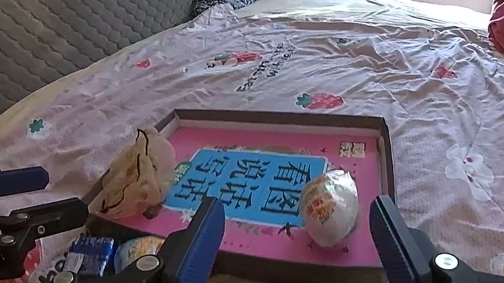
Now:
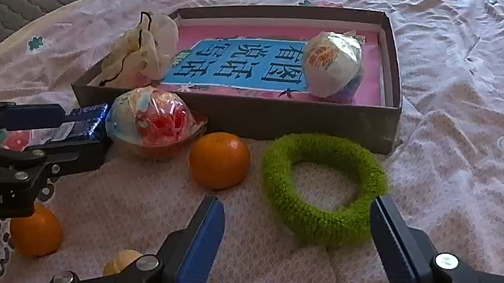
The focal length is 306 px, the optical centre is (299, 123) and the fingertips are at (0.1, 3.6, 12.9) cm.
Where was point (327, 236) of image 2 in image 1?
out of view
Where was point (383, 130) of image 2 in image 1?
[377, 281]
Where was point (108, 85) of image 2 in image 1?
[112, 212]
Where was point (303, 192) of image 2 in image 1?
out of view
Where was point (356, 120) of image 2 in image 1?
[351, 275]
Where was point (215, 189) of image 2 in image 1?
out of view
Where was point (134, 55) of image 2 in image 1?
[134, 185]
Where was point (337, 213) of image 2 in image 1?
out of view
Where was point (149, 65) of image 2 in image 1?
[150, 195]
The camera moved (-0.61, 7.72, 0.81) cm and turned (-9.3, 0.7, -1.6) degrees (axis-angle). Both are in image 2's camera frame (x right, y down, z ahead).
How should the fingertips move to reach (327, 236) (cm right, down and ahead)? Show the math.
In image 1: out of view, so can't triangulate
Estimated depth ≈ 14.0 cm
Right of the camera ≈ 1.3 cm
Down from the camera ≈ 5.4 cm
Offset = (right, down, depth) - fingertips = (1.3, 5.4, 14.0) - (0.1, 3.6, 12.9) = (1.2, 1.8, 1.1) cm
Is that point where the fingertips would close? no
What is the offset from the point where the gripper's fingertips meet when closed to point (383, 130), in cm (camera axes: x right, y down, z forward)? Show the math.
In image 1: (377, 281)
Lens distortion: too large to triangulate
Estimated depth ≈ 20.2 cm
Right of the camera ≈ 5.7 cm
Down from the camera ≈ 0.5 cm
Offset = (right, down, depth) - fingertips = (5.7, 0.5, 20.2) - (0.1, 3.6, 12.9) = (5.6, -3.1, 7.3) cm
Is that point where the fingertips would close? no
